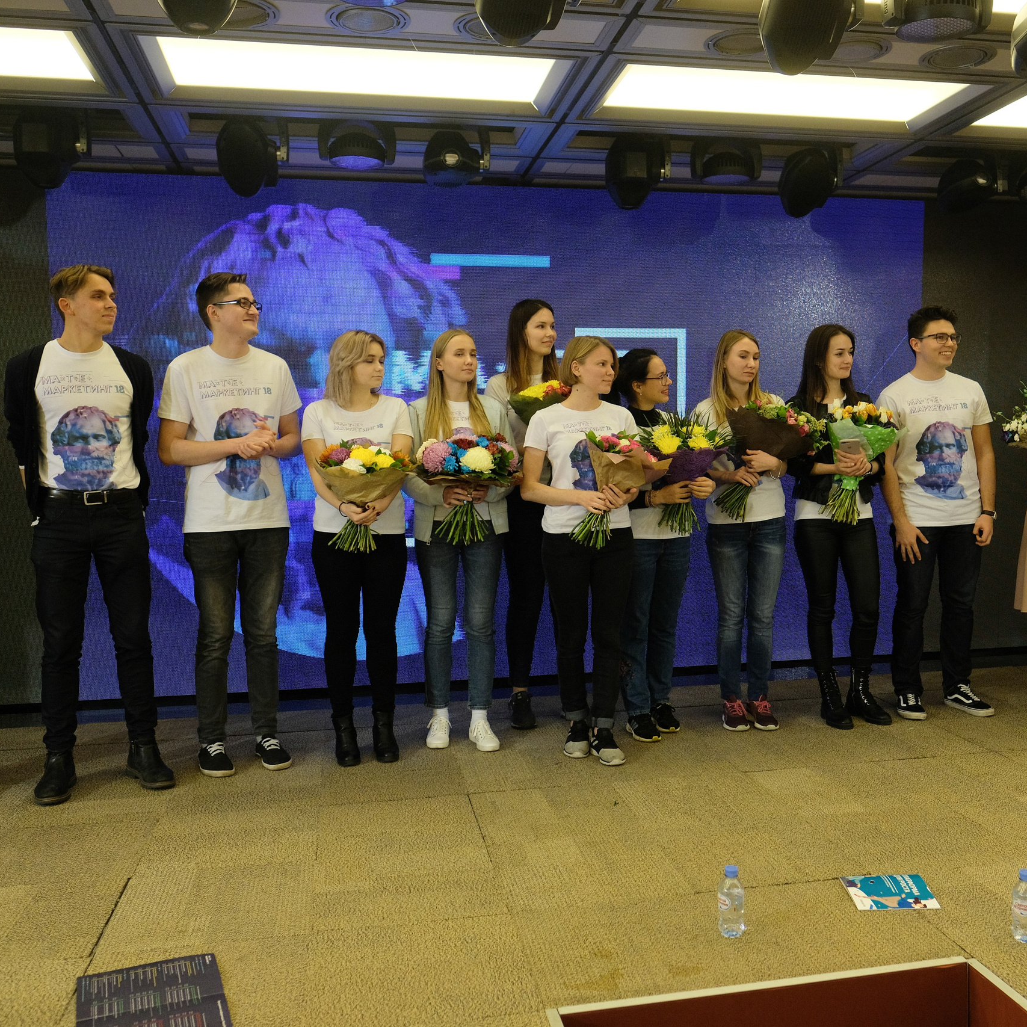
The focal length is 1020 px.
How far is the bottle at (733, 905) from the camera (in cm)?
250.6
